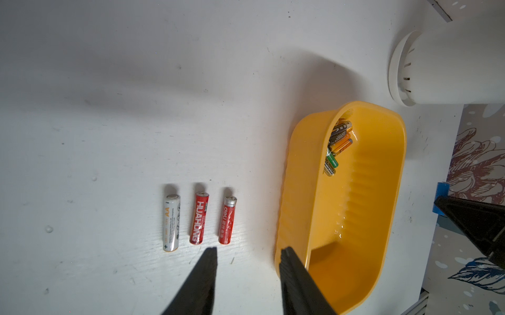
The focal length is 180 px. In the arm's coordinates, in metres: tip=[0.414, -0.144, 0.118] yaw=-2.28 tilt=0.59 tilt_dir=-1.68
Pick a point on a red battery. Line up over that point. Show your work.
Red battery: at (200, 196)
Where the gripper would land: (205, 197)
Error right in the image ~ -0.004 m
Error up in the image ~ 0.002 m
Image right, in the arm's axes = (cos(yaw), sin(yaw)) = (cos(-2.28), sin(-2.28)) = (-0.651, -0.759)
Image up, in the arm's axes = (-sin(yaw), cos(yaw)) = (0.759, -0.651)
Move = error right * image right + error up * image up = -0.004 * (-0.651, -0.759) + 0.002 * (0.759, -0.651) = (0.004, 0.002) m
New position = tip + move = (0.414, -0.144) + (0.004, 0.002) = (0.418, -0.142) m
Length of the move = sqrt(0.004**2 + 0.002**2) = 0.004 m
Lined up before the move (within 0.02 m)? 0.004 < 0.02, so yes
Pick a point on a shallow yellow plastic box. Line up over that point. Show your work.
Shallow yellow plastic box: at (337, 211)
Where the gripper would land: (205, 197)
Error right in the image ~ 0.212 m
Error up in the image ~ -0.064 m
Image right, in the arm's axes = (cos(yaw), sin(yaw)) = (cos(-2.28), sin(-2.28)) = (-0.651, -0.759)
Image up, in the arm's axes = (-sin(yaw), cos(yaw)) = (0.759, -0.651)
Move = error right * image right + error up * image up = 0.212 * (-0.651, -0.759) + (-0.064) * (0.759, -0.651) = (-0.187, -0.119) m
New position = tip + move = (0.414, -0.144) + (-0.187, -0.119) = (0.227, -0.263) m
Length of the move = sqrt((-0.187)**2 + (-0.119)**2) = 0.222 m
Lined up before the move (within 0.02 m)? 0.222 >= 0.02, so no
